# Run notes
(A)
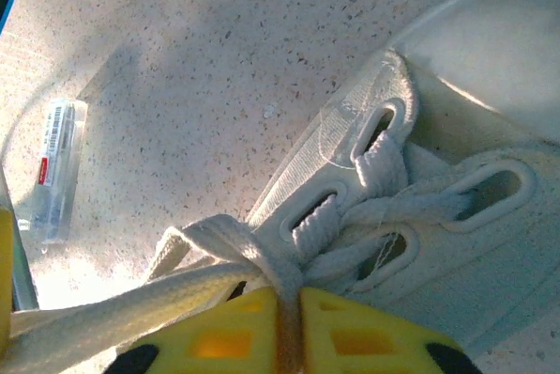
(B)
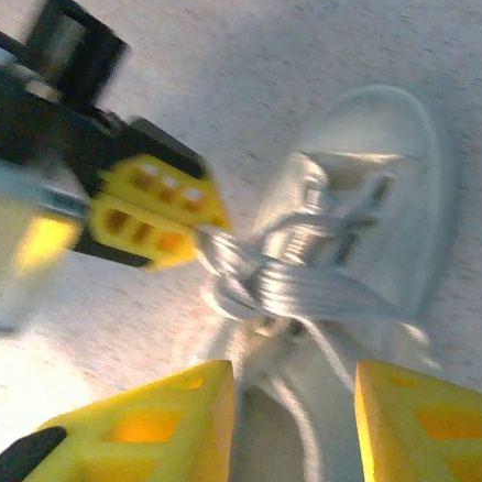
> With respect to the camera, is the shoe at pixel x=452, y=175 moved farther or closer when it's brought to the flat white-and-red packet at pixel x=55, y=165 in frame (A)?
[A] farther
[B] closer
[A]
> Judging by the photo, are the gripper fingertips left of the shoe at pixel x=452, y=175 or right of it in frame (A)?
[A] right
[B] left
[B]
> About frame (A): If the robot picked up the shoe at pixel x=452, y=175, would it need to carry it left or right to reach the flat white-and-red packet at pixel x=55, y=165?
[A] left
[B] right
[A]
